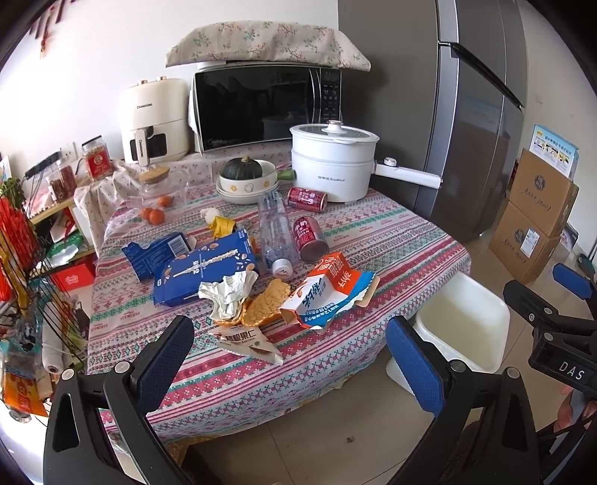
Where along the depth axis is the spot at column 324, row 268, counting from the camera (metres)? 0.329
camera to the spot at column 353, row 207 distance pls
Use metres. 0.579
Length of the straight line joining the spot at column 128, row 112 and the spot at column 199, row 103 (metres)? 0.262
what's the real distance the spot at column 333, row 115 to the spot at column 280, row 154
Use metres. 0.223
